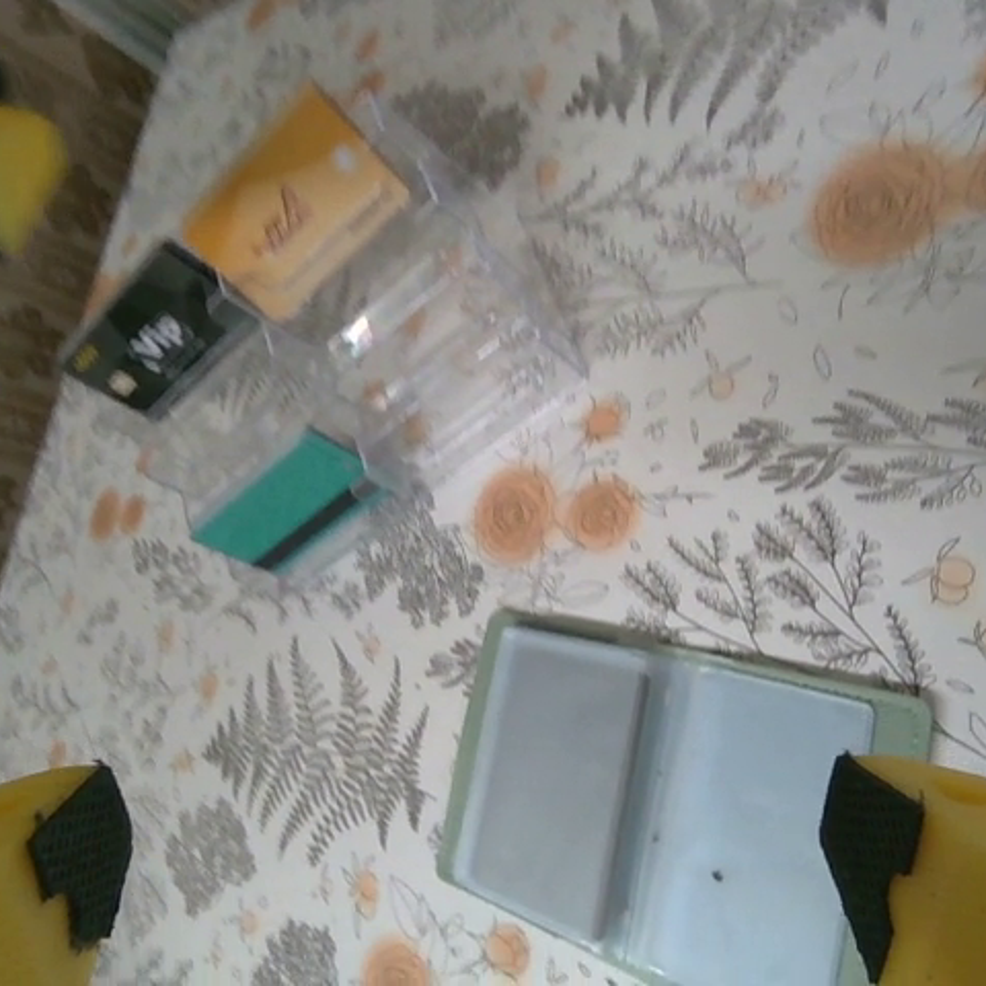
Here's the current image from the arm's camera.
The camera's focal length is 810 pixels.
(1) How far are the fingers' ends from the orange credit card?
Solution: ~28.3 cm.
